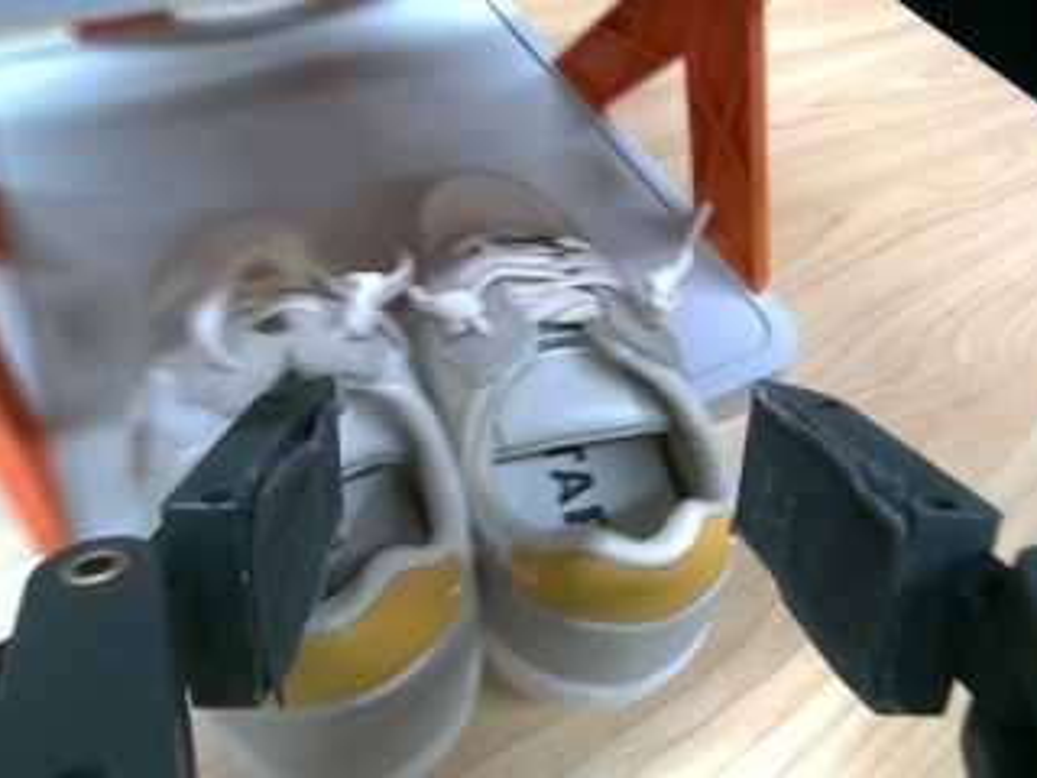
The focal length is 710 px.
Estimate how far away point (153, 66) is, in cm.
29.5
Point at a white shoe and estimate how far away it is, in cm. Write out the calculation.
Position in the image: (546, 348)
Edges: (458, 454), (703, 409)
Size in pixels = sqrt((703 - 458)^2 + (454 - 409)^2) = 249 px
Actual size: about 5.6 cm
Depth = focal length * actual size / size in pixels = 710 * 5.6 / 249 = 16.0 cm
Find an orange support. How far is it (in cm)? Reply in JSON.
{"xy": [724, 134], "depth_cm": 24.2}
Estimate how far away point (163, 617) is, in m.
0.060
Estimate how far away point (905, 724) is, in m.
0.188
